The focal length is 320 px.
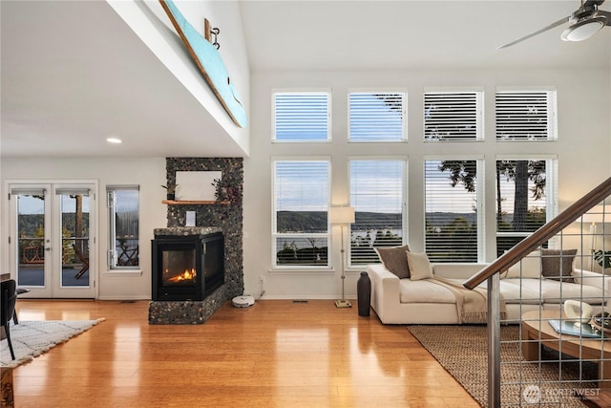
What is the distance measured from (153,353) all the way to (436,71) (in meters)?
5.67

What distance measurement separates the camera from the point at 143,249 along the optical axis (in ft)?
17.4

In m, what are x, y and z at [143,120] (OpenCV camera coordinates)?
(-1.66, -0.85, 3.23)

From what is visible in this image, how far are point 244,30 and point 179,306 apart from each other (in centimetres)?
403

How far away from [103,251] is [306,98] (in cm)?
430

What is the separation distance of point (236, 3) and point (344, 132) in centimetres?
244

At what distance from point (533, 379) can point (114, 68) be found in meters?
3.97

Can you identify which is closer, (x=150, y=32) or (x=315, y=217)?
(x=150, y=32)

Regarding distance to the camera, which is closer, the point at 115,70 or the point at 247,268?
the point at 115,70

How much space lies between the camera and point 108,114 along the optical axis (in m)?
2.99

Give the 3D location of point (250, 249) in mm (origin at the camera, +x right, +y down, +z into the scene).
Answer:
(-920, 768, 5289)

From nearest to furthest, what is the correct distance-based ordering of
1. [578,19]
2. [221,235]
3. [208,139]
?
[578,19] → [208,139] → [221,235]

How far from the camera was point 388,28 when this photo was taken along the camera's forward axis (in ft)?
15.3

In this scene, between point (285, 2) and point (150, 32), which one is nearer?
point (150, 32)

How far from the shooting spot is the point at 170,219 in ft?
17.2

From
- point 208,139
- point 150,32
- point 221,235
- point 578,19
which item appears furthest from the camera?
point 221,235

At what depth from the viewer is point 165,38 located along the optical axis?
78.4 inches

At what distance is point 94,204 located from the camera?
5.32 metres

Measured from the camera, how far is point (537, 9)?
445 cm

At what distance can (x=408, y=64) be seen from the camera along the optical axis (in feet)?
16.9

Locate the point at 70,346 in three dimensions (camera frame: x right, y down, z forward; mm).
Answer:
(-2572, 1555, 3447)

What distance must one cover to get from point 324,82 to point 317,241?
8.79ft

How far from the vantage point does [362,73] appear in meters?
5.30
